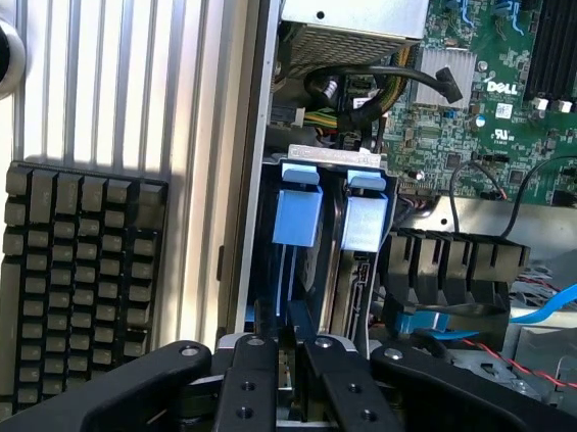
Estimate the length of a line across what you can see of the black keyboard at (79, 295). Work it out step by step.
Actual size ≈ 11.8 cm
Edges: (0, 291), (154, 299)
Size in pixels = sqrt((154 - 0)^2 + (299 - 291)^2) = 154 px
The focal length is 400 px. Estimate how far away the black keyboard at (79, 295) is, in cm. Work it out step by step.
Distance = focal length * actual size / size in pixels = 400 * 11.8 / 154 = 30.6 cm
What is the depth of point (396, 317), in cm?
24.1
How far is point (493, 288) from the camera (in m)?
0.265
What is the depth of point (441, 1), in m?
0.304
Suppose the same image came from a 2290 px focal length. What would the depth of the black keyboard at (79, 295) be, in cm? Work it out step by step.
Distance = focal length * actual size / size in pixels = 2290 * 11.8 / 154 = 175.5 cm
